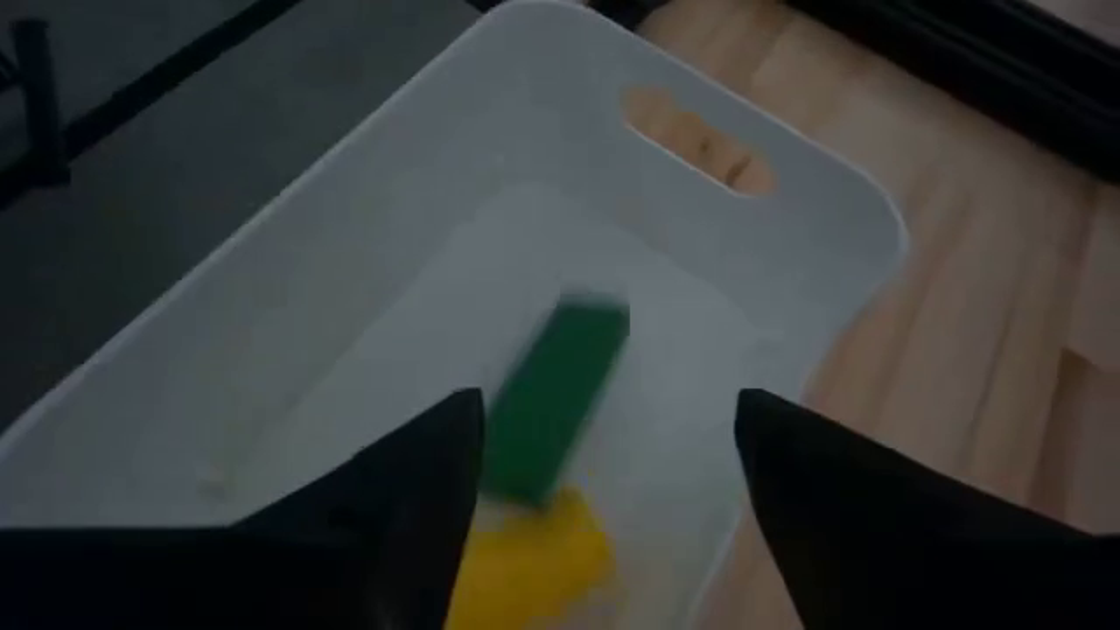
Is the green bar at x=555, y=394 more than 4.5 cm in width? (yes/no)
No.

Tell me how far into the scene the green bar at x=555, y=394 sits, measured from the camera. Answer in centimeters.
Estimated at 18.2 cm.

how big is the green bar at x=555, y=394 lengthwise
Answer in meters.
0.075 m or so.

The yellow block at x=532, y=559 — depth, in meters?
I'd say 0.159 m.

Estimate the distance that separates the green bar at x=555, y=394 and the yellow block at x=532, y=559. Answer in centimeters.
It comes to 4.9 cm.

